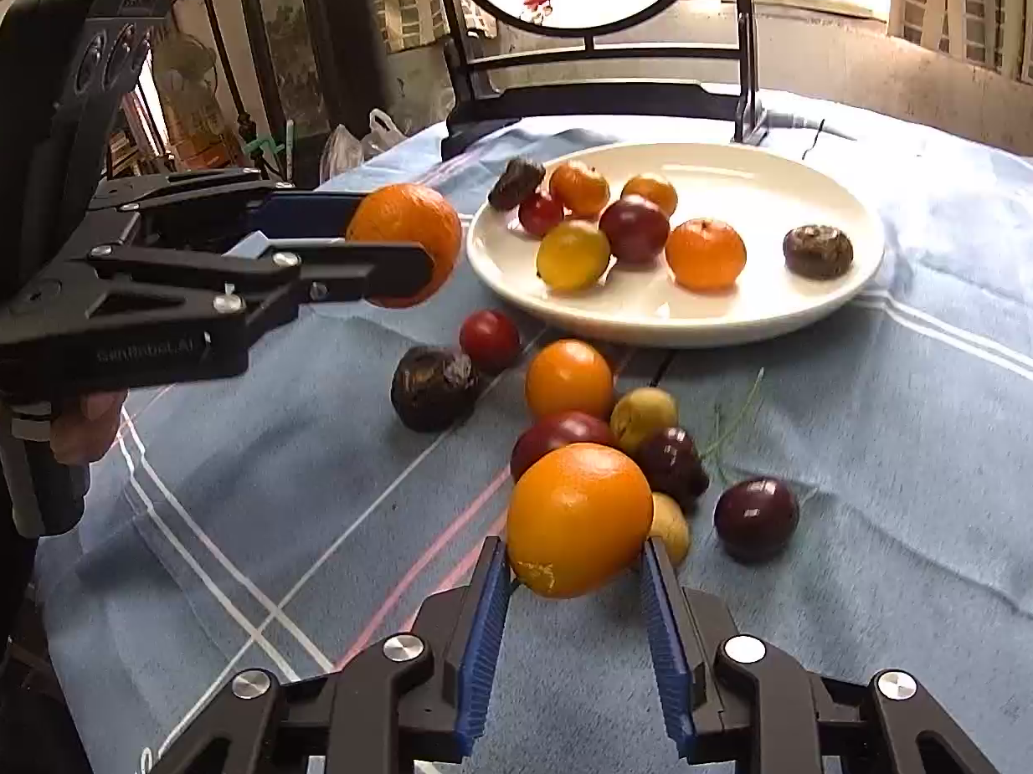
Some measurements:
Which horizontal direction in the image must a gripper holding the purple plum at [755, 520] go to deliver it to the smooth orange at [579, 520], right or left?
left
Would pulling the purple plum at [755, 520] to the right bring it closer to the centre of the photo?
no
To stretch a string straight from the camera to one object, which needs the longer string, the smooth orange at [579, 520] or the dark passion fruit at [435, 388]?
the dark passion fruit
